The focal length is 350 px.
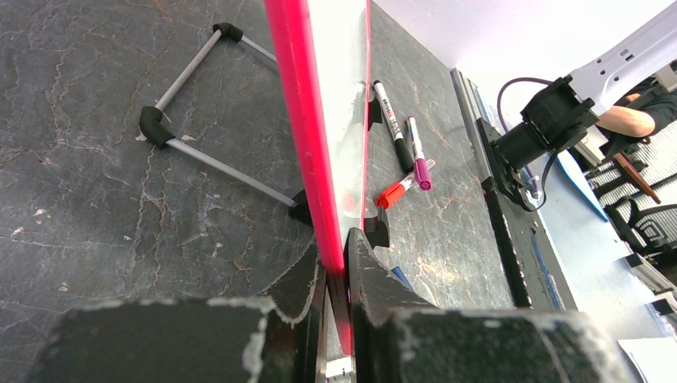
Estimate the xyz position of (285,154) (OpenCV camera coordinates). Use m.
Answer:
(-0.044, -0.029, 0.257)

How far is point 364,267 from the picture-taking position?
0.323 feet

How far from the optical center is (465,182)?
44.6 cm

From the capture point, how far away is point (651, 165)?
2.965m

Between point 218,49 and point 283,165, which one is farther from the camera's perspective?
point 218,49

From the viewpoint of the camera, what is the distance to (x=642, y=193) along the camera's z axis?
293.6cm

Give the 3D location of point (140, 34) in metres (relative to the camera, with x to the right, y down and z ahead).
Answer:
(-0.138, -0.108, 0.232)

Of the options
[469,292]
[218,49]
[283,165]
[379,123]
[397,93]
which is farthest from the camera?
[397,93]

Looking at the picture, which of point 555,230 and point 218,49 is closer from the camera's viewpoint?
point 218,49

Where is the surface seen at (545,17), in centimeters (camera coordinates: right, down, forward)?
(41.9, -36.7, 71.2)

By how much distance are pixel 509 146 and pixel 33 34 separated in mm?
559

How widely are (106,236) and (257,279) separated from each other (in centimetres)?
7.3

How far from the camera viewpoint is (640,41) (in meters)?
0.424

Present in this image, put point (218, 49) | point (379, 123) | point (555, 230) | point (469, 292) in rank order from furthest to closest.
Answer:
1. point (555, 230)
2. point (379, 123)
3. point (469, 292)
4. point (218, 49)

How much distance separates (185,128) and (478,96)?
70.4 cm

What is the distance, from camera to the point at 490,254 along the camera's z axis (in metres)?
0.375

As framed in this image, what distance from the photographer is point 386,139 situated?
0.371 meters

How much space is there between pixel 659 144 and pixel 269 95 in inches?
152.54

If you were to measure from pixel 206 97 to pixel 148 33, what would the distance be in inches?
2.35

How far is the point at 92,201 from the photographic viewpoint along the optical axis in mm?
157

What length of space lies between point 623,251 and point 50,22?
1067mm

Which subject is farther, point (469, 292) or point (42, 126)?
point (469, 292)

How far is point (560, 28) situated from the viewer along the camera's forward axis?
727mm
